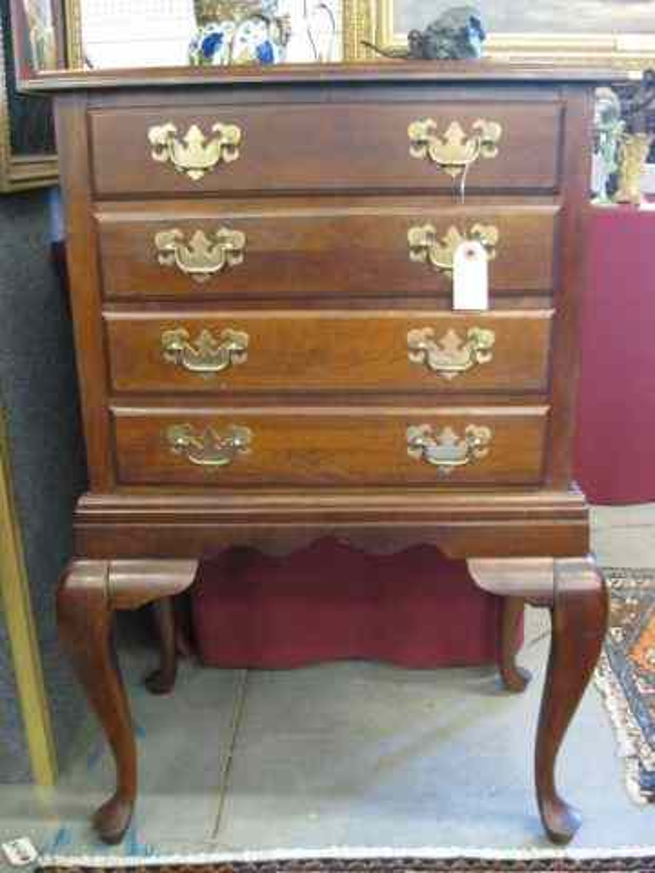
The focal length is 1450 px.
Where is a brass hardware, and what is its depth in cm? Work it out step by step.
Location: (453, 144)
Opposite edges: (410, 146), (497, 144)
Apparent size = sqrt((497 - 410)^2 + (146 - 144)^2) = 87 px
Actual size ≈ 9.8 cm
Depth = focal length * actual size / apparent size = 1450 * 9.8 / 87 = 163.3 cm
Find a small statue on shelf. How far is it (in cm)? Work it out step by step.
Location: (443, 39)
Opposite edges: (366, 46), (483, 28)
Apparent size = sqrt((483 - 366)^2 + (46 - 28)^2) = 118 px
Actual size ≈ 13.9 cm
Depth = focal length * actual size / apparent size = 1450 * 13.9 / 118 = 170.8 cm
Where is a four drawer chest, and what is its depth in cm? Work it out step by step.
Location: (326, 341)
Opposite edges: (299, 68), (550, 837)
Apparent size = sqrt((550 - 299)^2 + (837 - 68)^2) = 809 px
Actual size ≈ 94.8 cm
Depth = focal length * actual size / apparent size = 1450 * 94.8 / 809 = 169.9 cm
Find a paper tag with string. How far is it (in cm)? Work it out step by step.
Location: (470, 268)
Opposite edges: (464, 168), (472, 308)
Apparent size = sqrt((472 - 464)^2 + (308 - 168)^2) = 140 px
Actual size ≈ 16.0 cm
Depth = focal length * actual size / apparent size = 1450 * 16.0 / 140 = 165.7 cm
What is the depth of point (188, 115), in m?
1.631
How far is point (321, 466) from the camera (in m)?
1.747
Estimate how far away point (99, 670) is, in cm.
184.5
